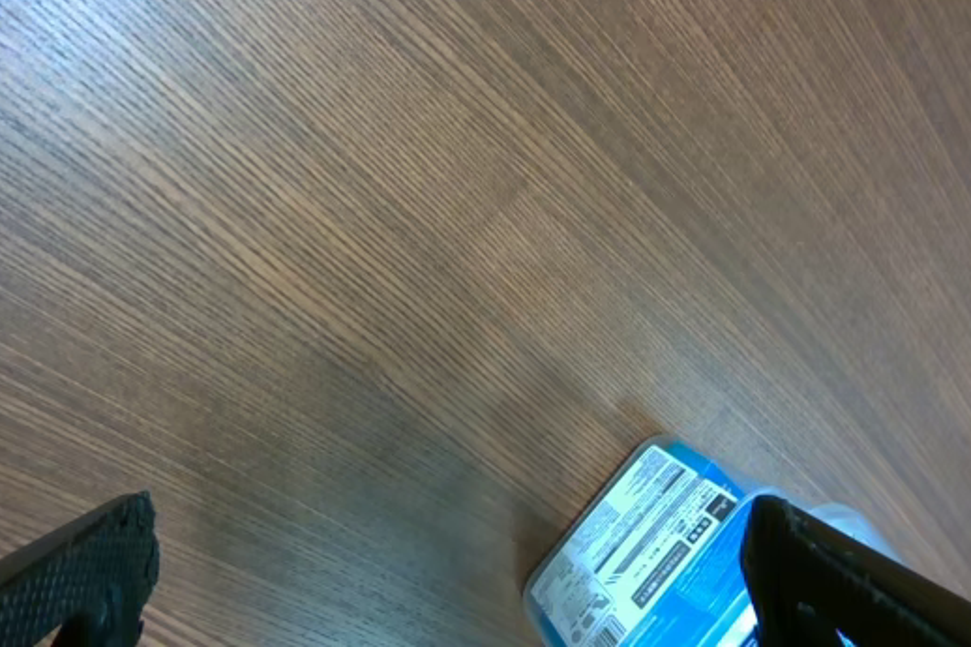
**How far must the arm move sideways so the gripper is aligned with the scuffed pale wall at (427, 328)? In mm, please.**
Not in view

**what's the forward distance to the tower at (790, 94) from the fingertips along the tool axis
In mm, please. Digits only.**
Not in view

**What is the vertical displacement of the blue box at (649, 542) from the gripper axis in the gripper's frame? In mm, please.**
down by 138

